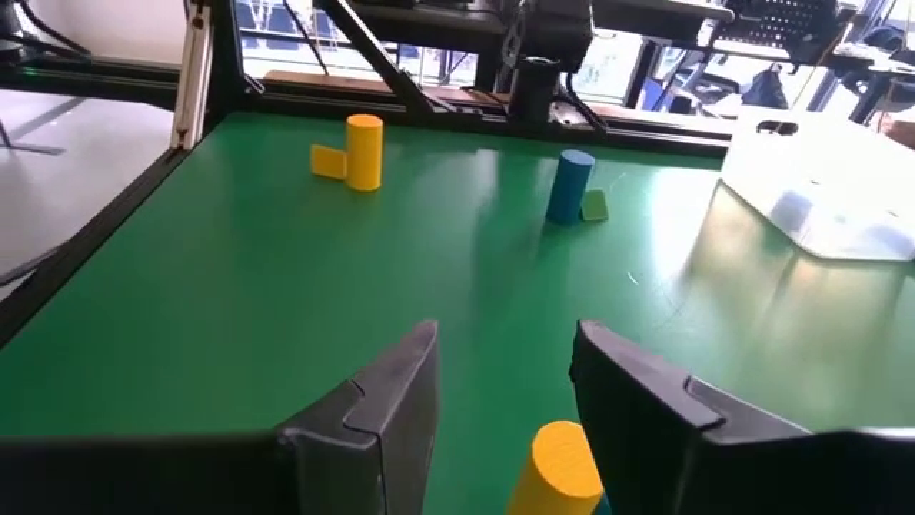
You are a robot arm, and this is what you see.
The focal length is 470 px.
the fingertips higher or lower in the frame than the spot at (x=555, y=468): higher
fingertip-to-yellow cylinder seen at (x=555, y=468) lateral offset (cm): right by 2
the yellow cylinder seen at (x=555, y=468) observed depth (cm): 16
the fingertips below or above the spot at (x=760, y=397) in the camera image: above
